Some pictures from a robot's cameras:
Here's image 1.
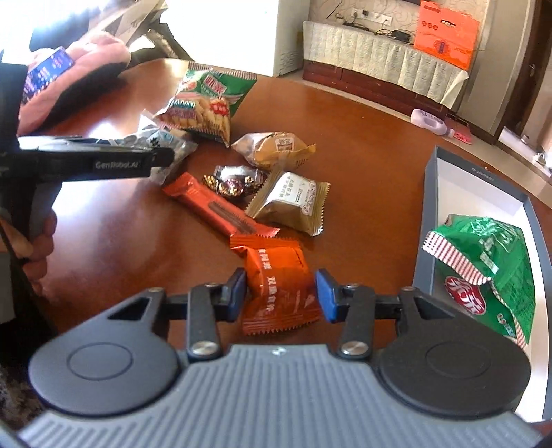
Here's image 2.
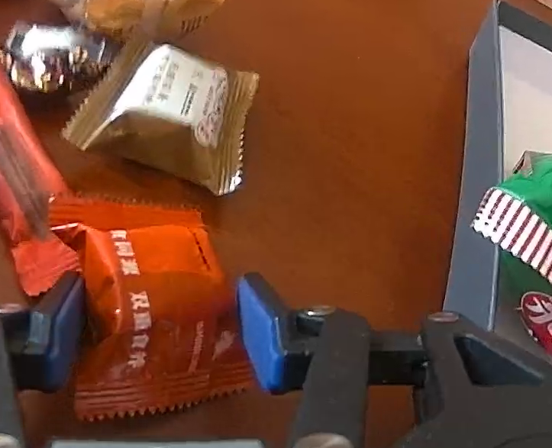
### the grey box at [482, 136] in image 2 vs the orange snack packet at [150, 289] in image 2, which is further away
Farther: the grey box

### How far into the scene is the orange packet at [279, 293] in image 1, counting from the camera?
Close to 0.117 metres.

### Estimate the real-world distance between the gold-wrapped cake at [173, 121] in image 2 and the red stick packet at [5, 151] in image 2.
About 0.061 metres.

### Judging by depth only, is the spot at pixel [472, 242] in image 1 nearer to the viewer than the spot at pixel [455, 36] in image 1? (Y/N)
Y

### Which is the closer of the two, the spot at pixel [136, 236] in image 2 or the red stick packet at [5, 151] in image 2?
Going with the spot at pixel [136, 236] in image 2.

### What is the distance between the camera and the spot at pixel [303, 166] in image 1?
Maybe 0.291 metres.

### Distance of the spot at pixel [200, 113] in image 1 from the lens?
Around 0.281 metres.

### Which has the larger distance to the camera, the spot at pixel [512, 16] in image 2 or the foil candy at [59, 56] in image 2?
The spot at pixel [512, 16] in image 2 is deeper.

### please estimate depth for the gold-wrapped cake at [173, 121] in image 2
That's 0.190 metres.

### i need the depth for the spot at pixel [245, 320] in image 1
Depth: 0.117 metres.

